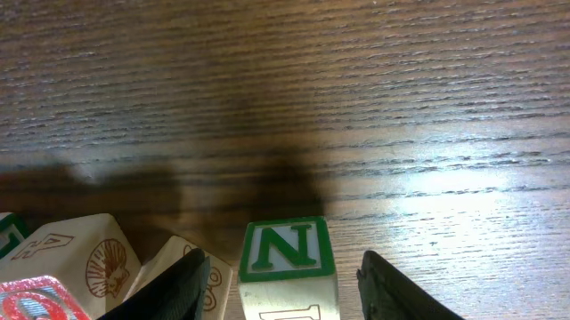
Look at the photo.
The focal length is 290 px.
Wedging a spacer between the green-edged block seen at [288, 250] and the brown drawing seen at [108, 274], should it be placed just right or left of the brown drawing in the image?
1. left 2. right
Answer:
2.
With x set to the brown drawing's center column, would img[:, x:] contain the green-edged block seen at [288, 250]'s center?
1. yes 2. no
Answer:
1.
